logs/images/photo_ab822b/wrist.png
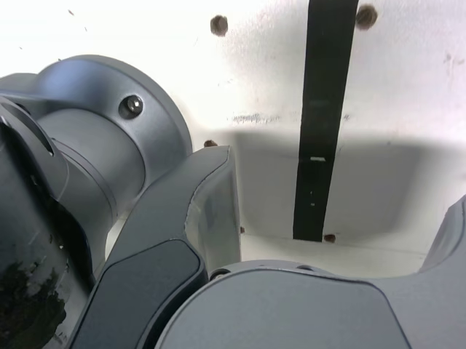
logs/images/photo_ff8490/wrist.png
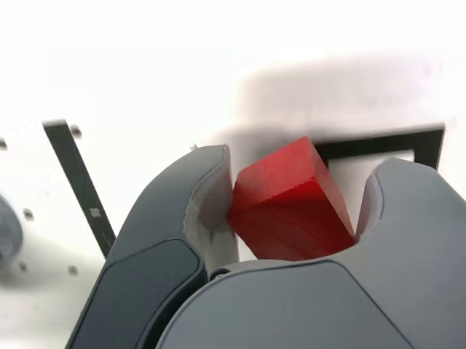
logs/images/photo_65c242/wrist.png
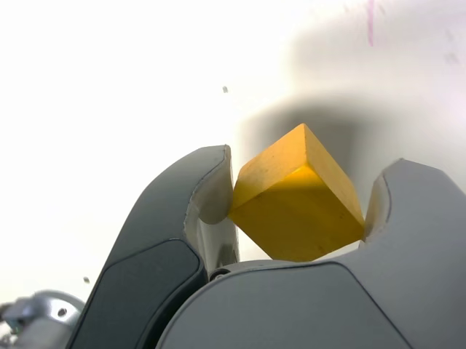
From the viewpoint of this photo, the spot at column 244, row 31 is 20.1cm away.
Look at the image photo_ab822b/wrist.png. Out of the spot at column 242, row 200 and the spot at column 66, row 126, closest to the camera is the spot at column 66, row 126.
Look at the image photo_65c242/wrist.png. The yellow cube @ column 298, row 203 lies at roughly 10.7cm from the camera.
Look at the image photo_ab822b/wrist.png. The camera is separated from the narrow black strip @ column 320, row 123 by 14.9cm.
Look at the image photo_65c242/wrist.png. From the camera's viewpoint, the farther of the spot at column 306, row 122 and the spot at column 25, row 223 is the spot at column 25, row 223.
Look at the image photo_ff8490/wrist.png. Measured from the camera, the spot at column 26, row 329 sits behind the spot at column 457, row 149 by 12.5cm.
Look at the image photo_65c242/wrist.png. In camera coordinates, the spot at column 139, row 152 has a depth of 26.1cm.
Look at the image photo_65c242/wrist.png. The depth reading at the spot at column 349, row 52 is 19.7cm.
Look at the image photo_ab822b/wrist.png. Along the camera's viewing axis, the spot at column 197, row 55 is 14.1cm out.
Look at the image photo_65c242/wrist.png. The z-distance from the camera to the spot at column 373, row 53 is 19.5cm.
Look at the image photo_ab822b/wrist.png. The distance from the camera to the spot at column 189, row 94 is 15.4cm.
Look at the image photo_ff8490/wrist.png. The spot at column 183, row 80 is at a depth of 19.2cm.
